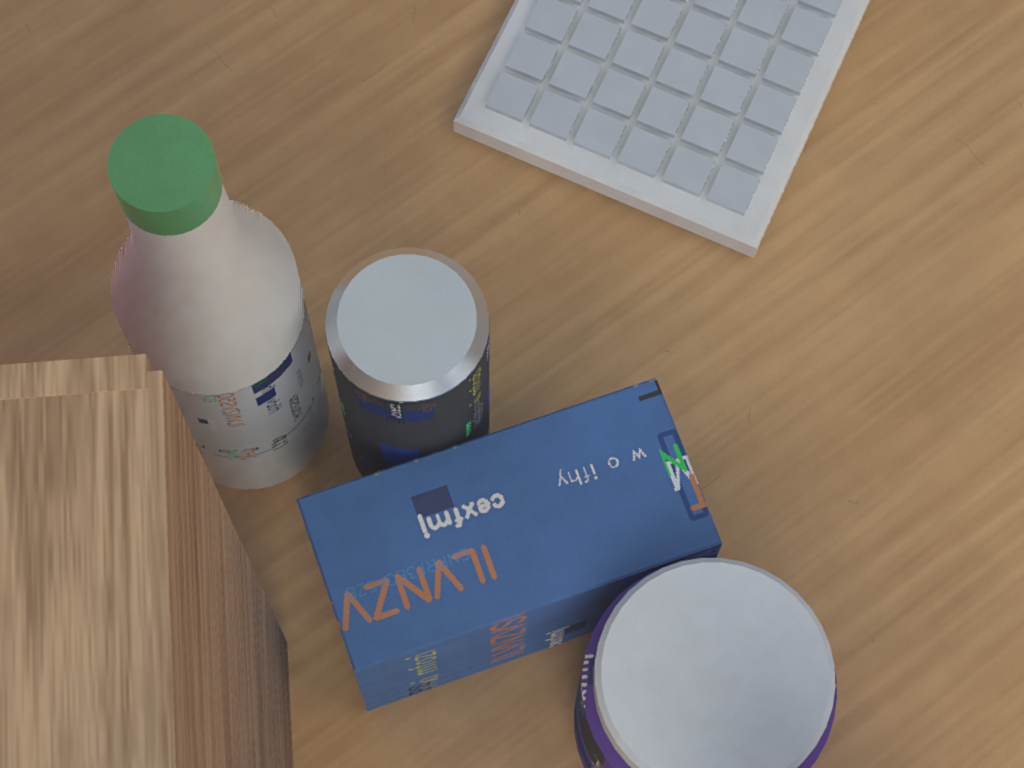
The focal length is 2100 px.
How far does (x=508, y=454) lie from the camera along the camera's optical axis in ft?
2.354

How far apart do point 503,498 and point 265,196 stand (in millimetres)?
190

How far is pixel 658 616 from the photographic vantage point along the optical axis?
0.680m

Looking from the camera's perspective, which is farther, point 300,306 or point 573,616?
point 573,616

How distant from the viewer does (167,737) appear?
0.454m

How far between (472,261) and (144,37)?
0.166 metres

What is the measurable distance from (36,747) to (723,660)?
0.281 meters

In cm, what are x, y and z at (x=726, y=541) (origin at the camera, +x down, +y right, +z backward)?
(5.9, 8.1, -79.0)

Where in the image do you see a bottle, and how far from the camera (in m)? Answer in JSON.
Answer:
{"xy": [215, 306], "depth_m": 0.641}

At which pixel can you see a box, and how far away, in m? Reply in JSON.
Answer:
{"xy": [505, 540], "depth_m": 0.708}

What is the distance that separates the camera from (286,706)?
0.751 metres

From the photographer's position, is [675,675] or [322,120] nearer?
[675,675]

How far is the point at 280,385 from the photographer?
2.310 feet

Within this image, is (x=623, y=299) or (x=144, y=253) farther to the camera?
(x=623, y=299)

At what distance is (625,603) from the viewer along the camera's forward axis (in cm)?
68.1

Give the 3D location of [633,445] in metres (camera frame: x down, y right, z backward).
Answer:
(0.021, 0.042, -0.719)

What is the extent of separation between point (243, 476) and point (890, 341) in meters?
0.255

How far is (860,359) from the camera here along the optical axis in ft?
2.668

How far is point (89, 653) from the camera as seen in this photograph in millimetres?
460
